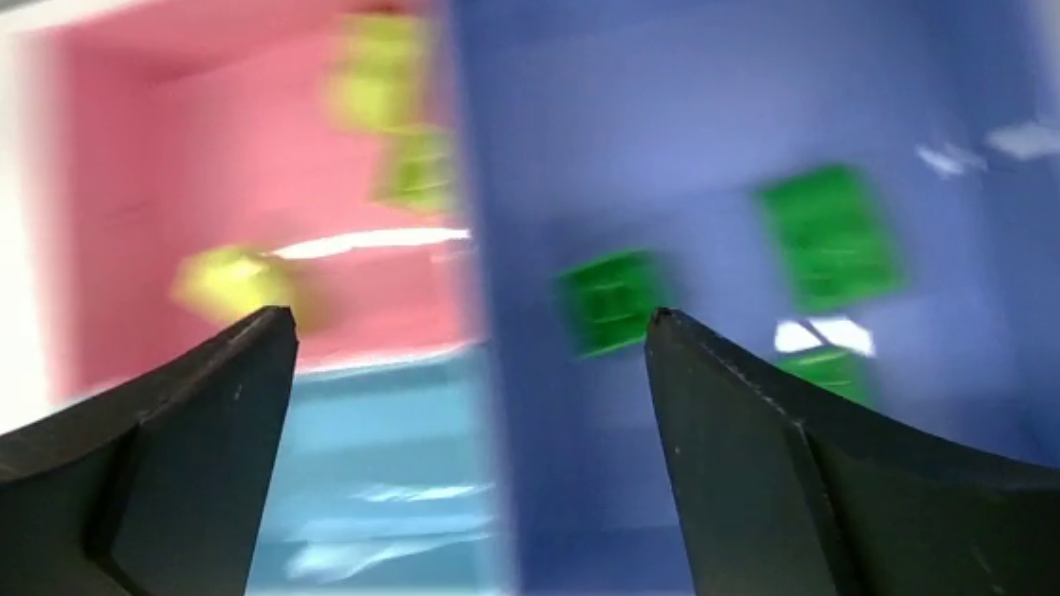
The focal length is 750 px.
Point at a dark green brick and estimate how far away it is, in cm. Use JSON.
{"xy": [823, 217], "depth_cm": 24.9}
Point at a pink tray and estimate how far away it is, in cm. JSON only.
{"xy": [198, 142], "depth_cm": 35.1}
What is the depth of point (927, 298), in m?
0.248
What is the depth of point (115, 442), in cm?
8.1
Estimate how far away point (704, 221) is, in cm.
27.5
